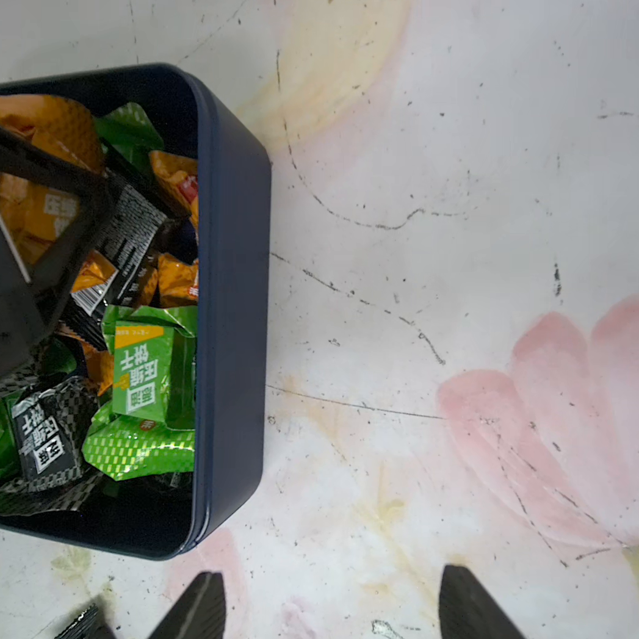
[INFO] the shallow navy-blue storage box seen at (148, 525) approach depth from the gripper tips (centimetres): 8
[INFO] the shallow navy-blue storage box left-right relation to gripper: left
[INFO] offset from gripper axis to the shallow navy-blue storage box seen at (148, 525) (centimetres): left 9, down 6
